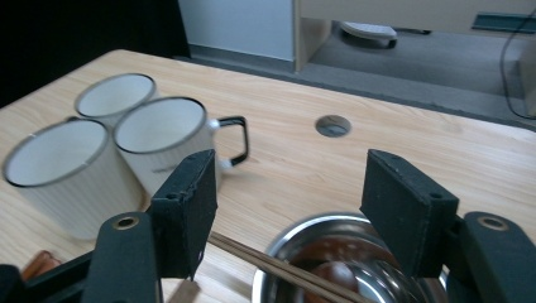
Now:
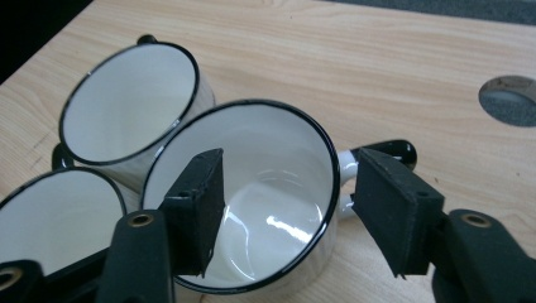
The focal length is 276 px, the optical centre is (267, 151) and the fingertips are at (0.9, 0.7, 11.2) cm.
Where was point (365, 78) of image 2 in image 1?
[259, 113]
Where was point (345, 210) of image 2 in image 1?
[226, 166]
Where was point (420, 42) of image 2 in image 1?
[292, 97]
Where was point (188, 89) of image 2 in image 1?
[147, 90]
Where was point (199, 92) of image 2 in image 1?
[153, 93]
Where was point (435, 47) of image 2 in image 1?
[300, 100]
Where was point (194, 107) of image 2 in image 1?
[149, 99]
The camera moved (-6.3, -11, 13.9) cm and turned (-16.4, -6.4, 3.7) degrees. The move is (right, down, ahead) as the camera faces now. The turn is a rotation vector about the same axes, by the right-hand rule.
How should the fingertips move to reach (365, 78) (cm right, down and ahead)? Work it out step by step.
Match in image 1: (259, 113)
Lens distortion: small
With the camera's turn undone = (259, 113) rotated by (16.4, 6.4, -3.7) degrees = (285, 26)
Disparity in x = 285 - 365 = -80 px
Pixels from centre = 285 - 267 = 18 px
Depth = (focal length * move right - pixels from centre * move ahead) / disparity = (276 * (-6.3) - 18 * 13.9) / (-80) = (-1738.8 - 250.2) / (-80) = -1989 / (-80) = 24.9 cm
Right of the camera ≈ 9.0 cm
Down from the camera ≈ -6.6 cm
From the fingertips = (right, down, depth) - fingertips = (9.0, -6.6, 24.9) - (0.9, 0.7, 11.2) = (8.1, -7.3, 13.7) cm
Would the fingertips close on that exact spot? no
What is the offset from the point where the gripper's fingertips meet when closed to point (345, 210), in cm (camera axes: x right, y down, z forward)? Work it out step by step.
Match in image 1: (226, 166)
Lens distortion: small
With the camera's turn undone = (226, 166) rotated by (16.4, 6.4, -3.7) degrees = (255, 88)
Disparity in y = 88 - 210 = -122 px
Pixels from centre = 88 - 151 = -63 px
Depth = (focal length * move down - pixels from centre * move ahead) / disparity = (276 * (-11) - (-63) * 13.9) / (-122) = (-3036 - (-875.7)) / (-122) = -2160.3 / (-122) = 17.7 cm
Right of the camera = (x - centre x) * depth / focal length = (345 - 267) * 17.7 / 276 = 5.0 cm
Down from the camera = (y - centre y) * depth / focal length = (210 - 151) * 17.7 / 276 = 3.8 cm
From the fingertips = (right, down, depth) - fingertips = (5.0, 3.8, 17.7) - (0.9, 0.7, 11.2) = (4.1, 3.1, 6.5) cm
Would the fingertips close on that exact spot? no
